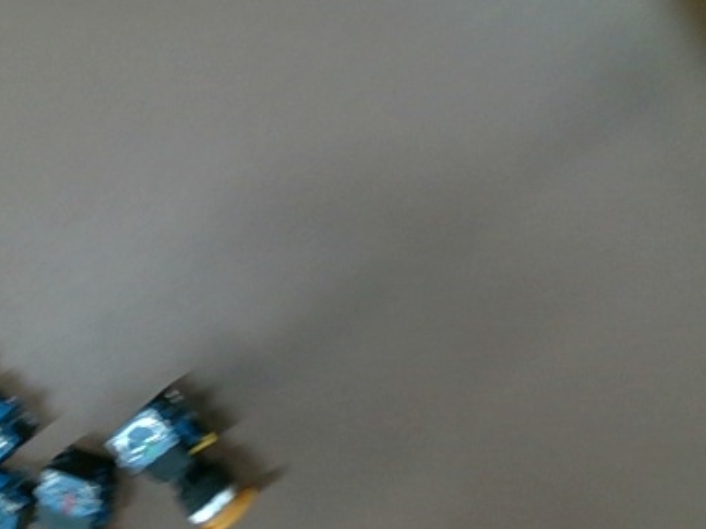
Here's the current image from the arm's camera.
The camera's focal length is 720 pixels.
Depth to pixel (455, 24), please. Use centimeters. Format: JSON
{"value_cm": 31.4}
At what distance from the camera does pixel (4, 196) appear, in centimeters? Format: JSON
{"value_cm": 37.0}
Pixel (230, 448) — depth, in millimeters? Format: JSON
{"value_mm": 390}
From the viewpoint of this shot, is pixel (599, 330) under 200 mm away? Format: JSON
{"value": false}
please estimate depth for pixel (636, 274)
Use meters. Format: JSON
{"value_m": 0.330}
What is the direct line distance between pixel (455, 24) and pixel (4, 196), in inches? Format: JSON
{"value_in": 9.6}
